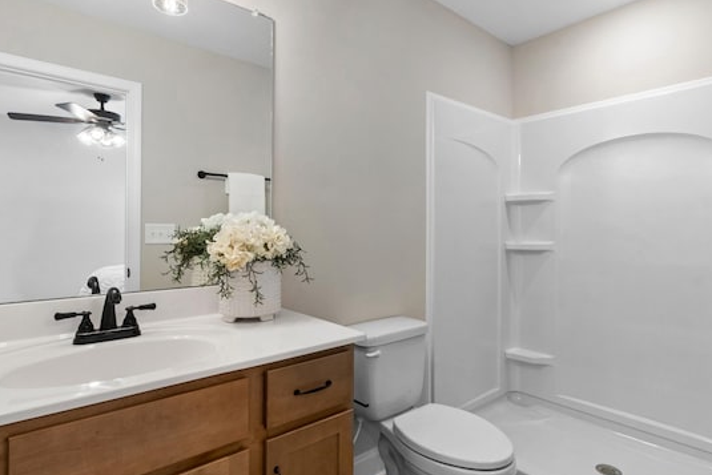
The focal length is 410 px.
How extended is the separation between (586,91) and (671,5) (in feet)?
1.83

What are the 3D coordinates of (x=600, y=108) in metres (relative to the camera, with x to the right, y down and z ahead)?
(1.44, -0.76, 2.35)

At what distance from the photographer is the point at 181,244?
58.4 inches

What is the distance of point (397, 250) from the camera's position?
2.13 m

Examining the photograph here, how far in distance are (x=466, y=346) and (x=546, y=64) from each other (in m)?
1.92

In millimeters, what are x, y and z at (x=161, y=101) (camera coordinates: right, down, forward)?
(-668, -468, 1467)

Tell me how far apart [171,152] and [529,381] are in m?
2.51

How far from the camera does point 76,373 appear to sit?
1.14 meters

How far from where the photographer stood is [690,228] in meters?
2.05

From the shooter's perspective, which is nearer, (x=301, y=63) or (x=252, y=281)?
(x=252, y=281)

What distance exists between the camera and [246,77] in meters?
1.64

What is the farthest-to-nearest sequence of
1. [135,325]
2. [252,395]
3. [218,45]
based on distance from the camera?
1. [218,45]
2. [135,325]
3. [252,395]

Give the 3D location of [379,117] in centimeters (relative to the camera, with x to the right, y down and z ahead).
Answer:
(12, -60, 205)

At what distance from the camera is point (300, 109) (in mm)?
1767

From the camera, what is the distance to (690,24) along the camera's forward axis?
6.77 feet

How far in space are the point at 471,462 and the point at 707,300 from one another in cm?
157

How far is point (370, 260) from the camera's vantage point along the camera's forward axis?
2.02 metres

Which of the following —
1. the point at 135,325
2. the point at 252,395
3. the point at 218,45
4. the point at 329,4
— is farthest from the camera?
the point at 329,4

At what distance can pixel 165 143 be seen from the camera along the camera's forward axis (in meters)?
1.48

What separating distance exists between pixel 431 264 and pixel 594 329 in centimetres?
110

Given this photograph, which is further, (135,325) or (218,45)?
(218,45)

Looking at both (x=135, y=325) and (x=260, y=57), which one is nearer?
(x=135, y=325)

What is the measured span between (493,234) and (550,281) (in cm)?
47
